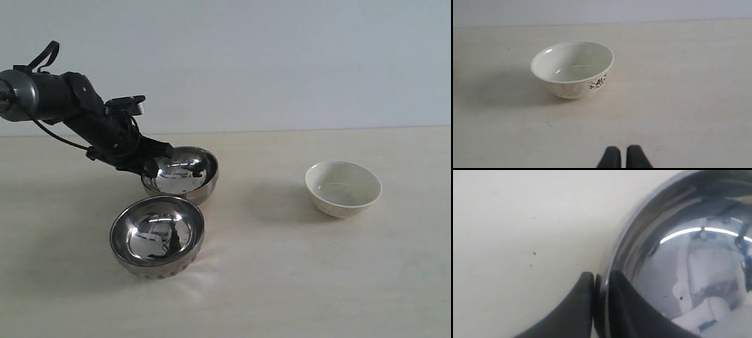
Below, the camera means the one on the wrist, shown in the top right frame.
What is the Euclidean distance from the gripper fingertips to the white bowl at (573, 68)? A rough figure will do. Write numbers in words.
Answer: thirty-seven centimetres
